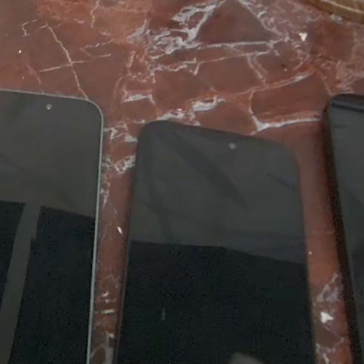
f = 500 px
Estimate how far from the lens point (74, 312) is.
around 8.5 inches

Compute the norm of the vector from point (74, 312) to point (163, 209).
around 2.5 inches

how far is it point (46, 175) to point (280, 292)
around 4.1 inches

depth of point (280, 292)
around 9.7 inches

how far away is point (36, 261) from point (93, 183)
around 1.8 inches

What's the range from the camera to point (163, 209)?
around 9.9 inches

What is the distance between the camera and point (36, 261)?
around 8.7 inches

